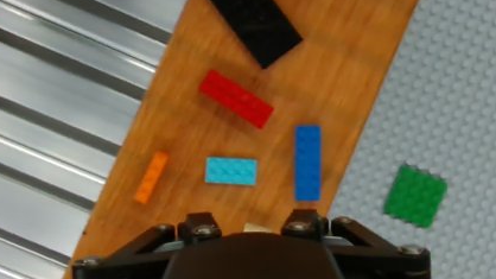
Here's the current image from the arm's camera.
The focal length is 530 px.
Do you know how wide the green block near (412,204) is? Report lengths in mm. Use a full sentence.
Measured across, the green block near (412,204) comes to 33 mm.

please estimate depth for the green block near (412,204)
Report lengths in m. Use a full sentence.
The camera sees the green block near (412,204) at a depth of 0.350 m.

